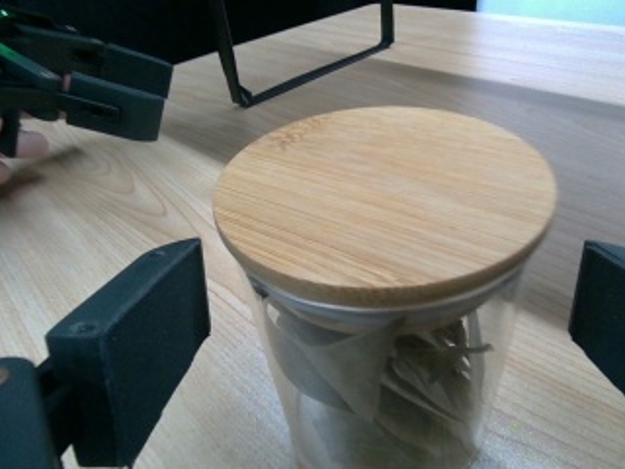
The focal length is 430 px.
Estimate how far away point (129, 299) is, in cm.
6.8
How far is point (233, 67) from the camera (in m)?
0.32
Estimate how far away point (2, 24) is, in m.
0.22
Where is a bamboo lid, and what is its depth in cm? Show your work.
Location: (383, 204)
Opposite edges: (213, 208), (553, 208)
Apparent size = 553 - 213 = 340 px
Actual size: about 6.3 cm
Distance from the camera = focal length * actual size / apparent size = 430 * 6.3 / 340 = 8.0 cm
